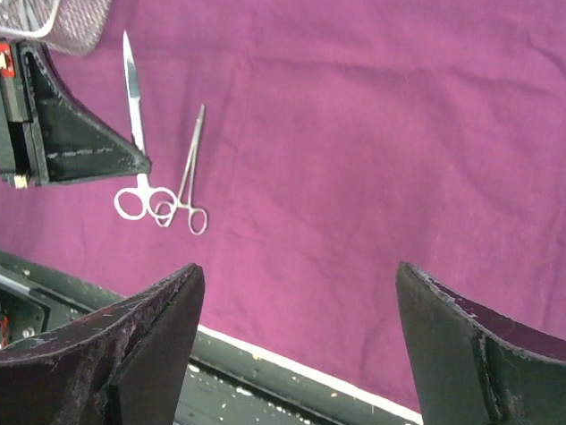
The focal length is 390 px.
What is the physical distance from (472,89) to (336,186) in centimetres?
14.3

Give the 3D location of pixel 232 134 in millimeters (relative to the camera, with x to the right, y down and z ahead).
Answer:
(-52, -82, 414)

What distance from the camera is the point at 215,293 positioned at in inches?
16.06

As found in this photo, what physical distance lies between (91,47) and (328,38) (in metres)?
0.309

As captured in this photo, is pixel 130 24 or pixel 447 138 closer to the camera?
pixel 447 138

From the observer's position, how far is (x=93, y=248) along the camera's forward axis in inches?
19.13

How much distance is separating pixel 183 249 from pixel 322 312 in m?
0.170

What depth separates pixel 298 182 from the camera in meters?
0.379

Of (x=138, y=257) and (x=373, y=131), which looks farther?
(x=138, y=257)

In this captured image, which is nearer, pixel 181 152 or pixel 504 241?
pixel 504 241

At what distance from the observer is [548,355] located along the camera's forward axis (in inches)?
2.40

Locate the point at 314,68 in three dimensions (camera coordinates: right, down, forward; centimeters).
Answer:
(3.1, -14.1, 37.9)

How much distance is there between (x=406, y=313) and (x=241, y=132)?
1.029 ft

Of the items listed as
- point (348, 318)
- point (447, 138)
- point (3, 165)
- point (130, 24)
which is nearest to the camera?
point (3, 165)

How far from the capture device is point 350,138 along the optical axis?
0.360m

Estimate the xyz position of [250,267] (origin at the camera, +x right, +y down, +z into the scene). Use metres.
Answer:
(-0.032, 0.055, 0.394)

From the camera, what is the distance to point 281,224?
0.383m

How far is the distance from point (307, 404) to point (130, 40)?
0.460 m

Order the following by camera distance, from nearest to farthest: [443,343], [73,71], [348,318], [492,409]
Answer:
1. [492,409]
2. [443,343]
3. [348,318]
4. [73,71]

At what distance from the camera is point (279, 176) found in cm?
38.8

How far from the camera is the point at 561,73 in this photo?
0.952 ft

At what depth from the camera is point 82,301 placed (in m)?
0.511

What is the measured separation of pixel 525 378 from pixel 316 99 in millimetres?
345
